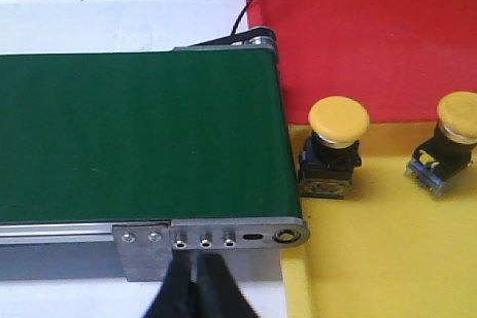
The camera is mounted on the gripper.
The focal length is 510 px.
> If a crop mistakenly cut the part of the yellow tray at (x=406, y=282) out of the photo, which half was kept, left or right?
left
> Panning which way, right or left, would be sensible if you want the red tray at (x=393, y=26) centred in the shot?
right
